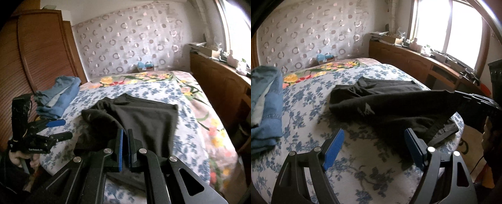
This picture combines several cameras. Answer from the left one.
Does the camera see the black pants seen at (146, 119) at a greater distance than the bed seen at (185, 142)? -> Yes
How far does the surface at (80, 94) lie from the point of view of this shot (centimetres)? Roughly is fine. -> 53 cm
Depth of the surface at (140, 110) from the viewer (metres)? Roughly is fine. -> 0.28 m
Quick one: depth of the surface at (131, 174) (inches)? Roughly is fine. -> 6 in
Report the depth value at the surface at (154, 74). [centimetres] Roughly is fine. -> 123 cm
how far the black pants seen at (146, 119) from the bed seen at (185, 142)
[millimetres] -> 118 mm
